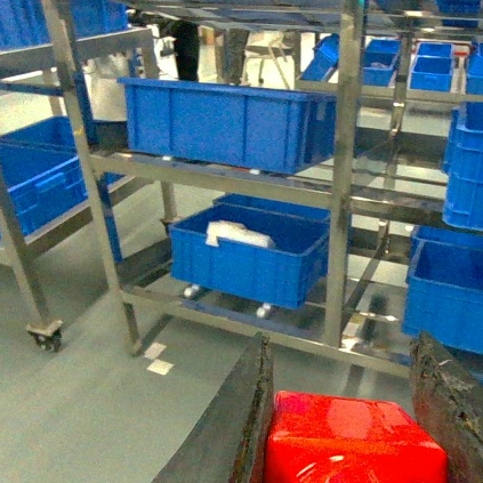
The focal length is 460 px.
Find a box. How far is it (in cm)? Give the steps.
Position in the image: (275, 131)
Opposite edges: (222, 162), (229, 85)
Size in pixels = √((229 - 222)² + (162 - 85)²) = 77 px
Actual size ≈ 17.0 cm
Depth = focal length · actual size / size in pixels = 460 · 17.0 / 77 = 101.6 cm
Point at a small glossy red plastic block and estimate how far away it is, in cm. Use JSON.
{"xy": [336, 451], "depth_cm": 7.4}
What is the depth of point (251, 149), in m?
1.023
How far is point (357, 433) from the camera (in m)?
0.079
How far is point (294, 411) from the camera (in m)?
0.086
